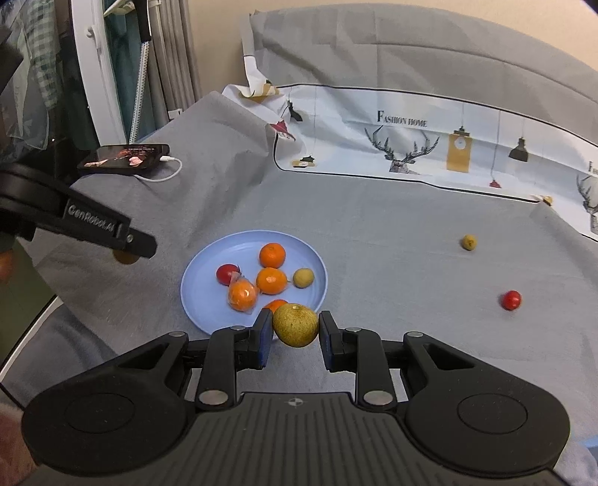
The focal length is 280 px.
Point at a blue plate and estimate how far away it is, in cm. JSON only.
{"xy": [209, 269], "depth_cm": 40.1}
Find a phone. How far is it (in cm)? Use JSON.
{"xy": [125, 157], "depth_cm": 36.0}
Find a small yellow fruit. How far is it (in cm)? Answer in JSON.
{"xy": [468, 242], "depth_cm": 42.0}
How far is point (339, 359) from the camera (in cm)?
9.4
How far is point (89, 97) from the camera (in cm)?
75.1
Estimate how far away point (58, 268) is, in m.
0.242
